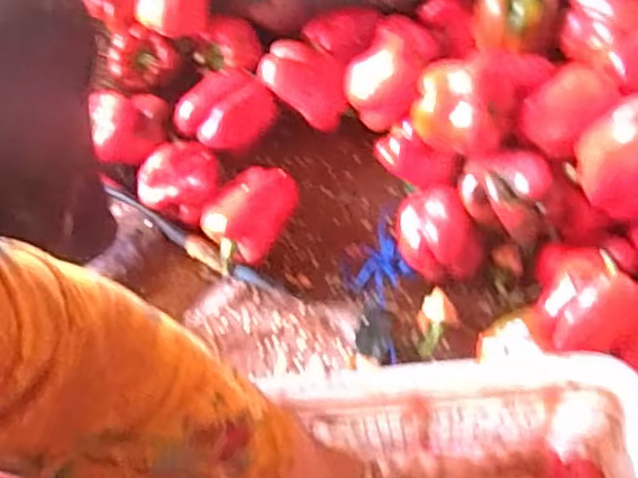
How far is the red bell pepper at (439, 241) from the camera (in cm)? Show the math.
Edge pixels: (440, 187), (439, 283)
Actual size ≈ 11.1 cm
Apparent size = √((440 − 439)² + (283 − 187)²) = 96 px
Focal length ≈ 700 px
Distance from the camera = focal length × actual size ÷ apparent size = 700 × 11.1 ÷ 96 = 80.9 cm
